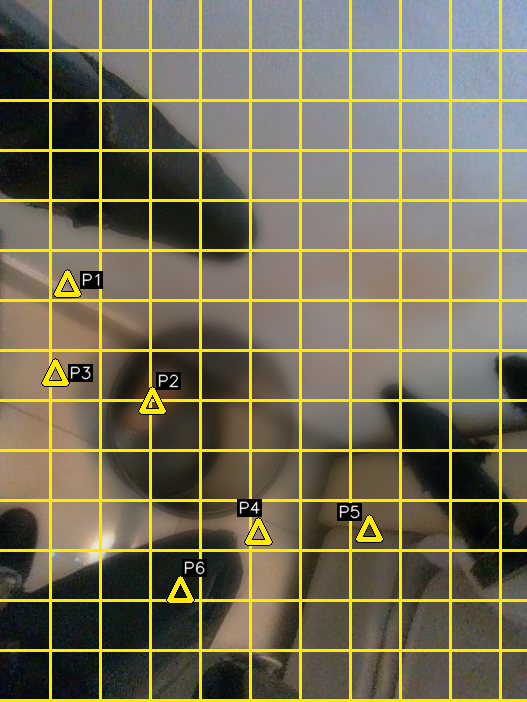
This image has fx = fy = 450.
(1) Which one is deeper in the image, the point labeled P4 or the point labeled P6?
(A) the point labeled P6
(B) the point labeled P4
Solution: B
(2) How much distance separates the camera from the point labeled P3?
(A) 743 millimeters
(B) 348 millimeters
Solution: A
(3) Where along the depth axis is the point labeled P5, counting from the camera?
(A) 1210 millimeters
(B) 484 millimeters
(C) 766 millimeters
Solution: C
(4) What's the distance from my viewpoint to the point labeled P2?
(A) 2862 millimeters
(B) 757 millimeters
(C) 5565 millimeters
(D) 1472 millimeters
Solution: B
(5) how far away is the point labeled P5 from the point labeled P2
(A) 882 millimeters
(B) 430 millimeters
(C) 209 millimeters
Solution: B
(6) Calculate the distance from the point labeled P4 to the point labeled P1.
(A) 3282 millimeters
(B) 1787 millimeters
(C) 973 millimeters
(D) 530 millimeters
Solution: D
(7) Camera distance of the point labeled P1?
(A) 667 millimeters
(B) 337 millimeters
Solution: A
